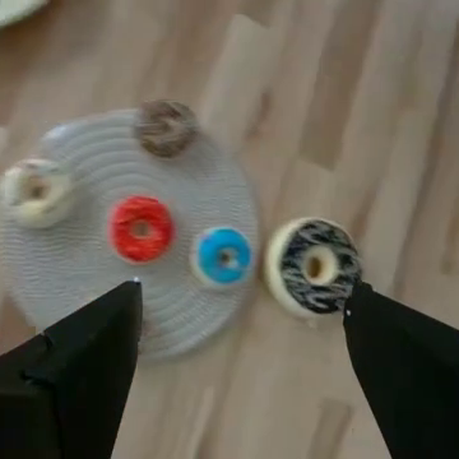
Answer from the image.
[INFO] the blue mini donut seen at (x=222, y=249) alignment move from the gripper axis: Left: 0.1 inches / down: 2.7 inches
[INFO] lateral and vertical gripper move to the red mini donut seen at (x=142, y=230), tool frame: Left: 2.5 inches / down: 1.9 inches
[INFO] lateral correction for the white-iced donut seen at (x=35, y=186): Left
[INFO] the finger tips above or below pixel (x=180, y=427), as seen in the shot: Above
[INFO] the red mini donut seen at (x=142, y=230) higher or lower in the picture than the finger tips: Higher
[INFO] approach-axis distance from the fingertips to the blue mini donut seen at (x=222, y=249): 8.2 inches
